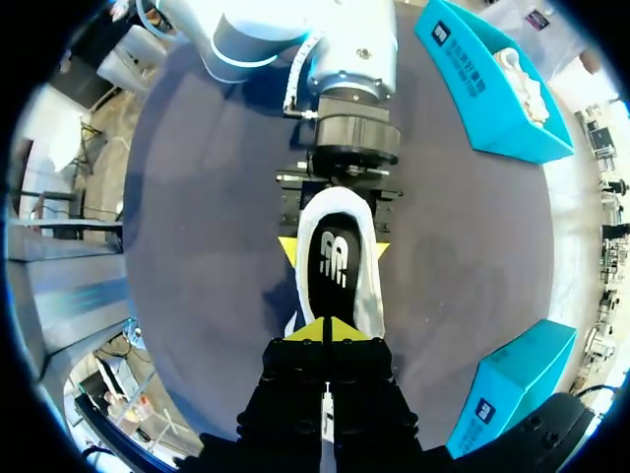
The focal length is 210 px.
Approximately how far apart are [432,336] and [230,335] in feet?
1.007

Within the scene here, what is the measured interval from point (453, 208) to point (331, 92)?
239 millimetres

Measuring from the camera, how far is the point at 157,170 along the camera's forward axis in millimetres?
243

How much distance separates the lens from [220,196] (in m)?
0.252

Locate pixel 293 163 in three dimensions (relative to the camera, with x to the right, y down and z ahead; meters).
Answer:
(-0.047, -0.105, 0.258)

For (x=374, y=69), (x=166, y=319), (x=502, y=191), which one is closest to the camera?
(x=374, y=69)

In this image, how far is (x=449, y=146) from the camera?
0.275 meters

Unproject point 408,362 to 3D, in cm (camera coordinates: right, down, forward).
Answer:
(12.6, 19.0, 27.3)

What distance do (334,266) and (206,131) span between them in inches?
11.08

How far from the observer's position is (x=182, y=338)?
24.7cm

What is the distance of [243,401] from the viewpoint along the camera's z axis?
10.02 inches

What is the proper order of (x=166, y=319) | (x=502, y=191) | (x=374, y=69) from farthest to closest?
1. (x=502, y=191)
2. (x=166, y=319)
3. (x=374, y=69)

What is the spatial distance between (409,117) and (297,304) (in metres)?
0.327

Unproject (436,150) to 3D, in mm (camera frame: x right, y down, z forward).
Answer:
(170, -145, 273)

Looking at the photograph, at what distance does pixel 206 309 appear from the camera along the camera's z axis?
0.823 feet

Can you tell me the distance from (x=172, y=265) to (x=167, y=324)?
0.346 feet

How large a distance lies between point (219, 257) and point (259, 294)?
7.4 cm

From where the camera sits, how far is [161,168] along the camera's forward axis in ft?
0.798

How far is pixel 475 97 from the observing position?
0.716 ft

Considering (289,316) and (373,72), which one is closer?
(373,72)

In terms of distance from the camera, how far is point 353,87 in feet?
0.505

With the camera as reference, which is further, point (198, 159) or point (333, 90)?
point (198, 159)
